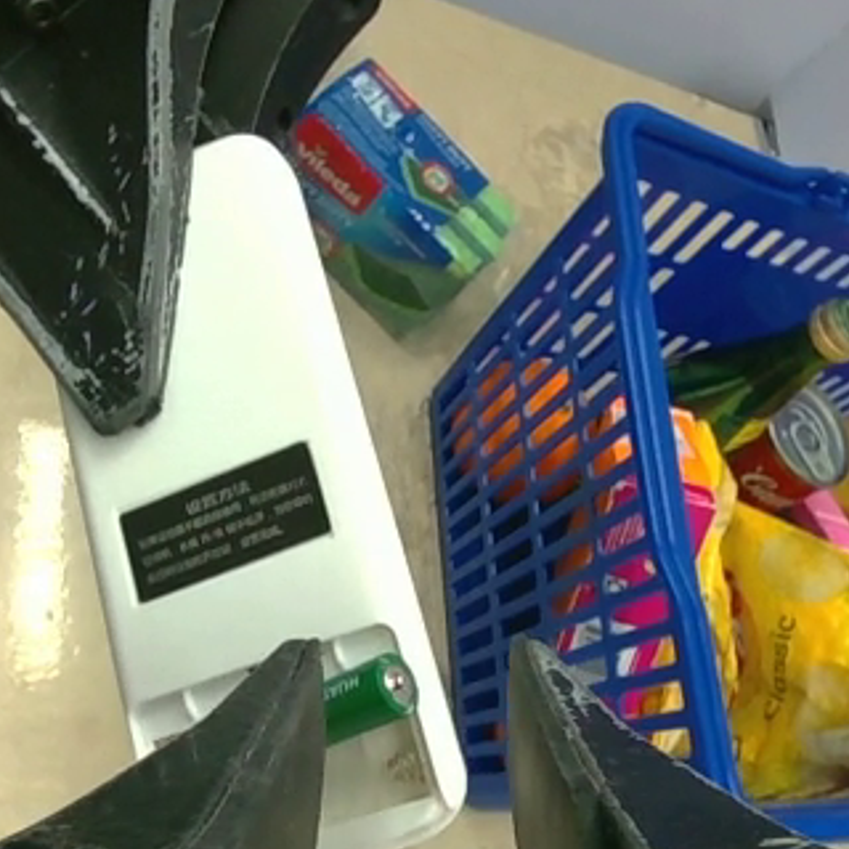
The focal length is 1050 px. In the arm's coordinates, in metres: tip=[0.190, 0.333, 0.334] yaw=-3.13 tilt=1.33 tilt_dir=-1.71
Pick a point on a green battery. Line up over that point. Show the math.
Green battery: pixel (380, 691)
Spot straight below the gripper: (374, 678)
Offset right in the image: about 0.001 m
Offset up in the image: about -0.002 m
Image right, in the arm's axes = (cos(yaw), sin(yaw)) = (cos(-3.13), sin(-3.13)) = (-1.000, -0.012)
Image up, in the arm's axes = (-sin(yaw), cos(yaw)) = (0.012, -1.000)
Move = offset right * image right + offset up * image up = 0.001 * (-1.000, -0.012) + (-0.002) * (0.012, -1.000) = (-0.001, 0.002) m
New position = tip + move = (0.190, 0.333) + (-0.001, 0.002) = (0.189, 0.335) m
Length of the move = sqrt((-0.001)^2 + 0.002^2) = 0.002 m
Lined up to begin with (within 0.02 m)? 0.002 < 0.02, so yes
